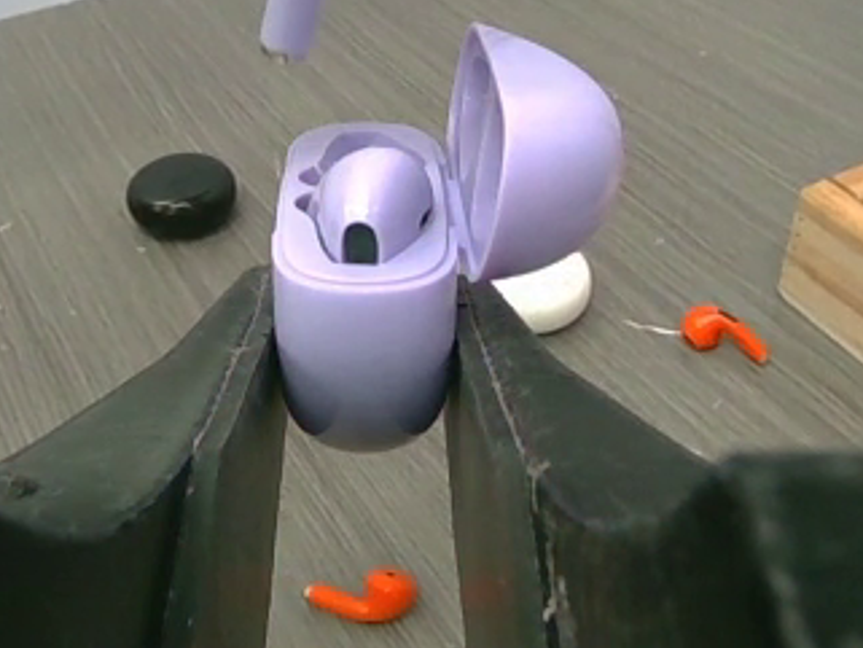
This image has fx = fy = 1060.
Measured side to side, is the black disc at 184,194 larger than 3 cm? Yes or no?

Yes

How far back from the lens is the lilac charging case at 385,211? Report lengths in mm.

112 mm

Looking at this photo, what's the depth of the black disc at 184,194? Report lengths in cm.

46.4 cm

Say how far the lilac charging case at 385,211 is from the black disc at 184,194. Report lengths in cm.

36.2 cm

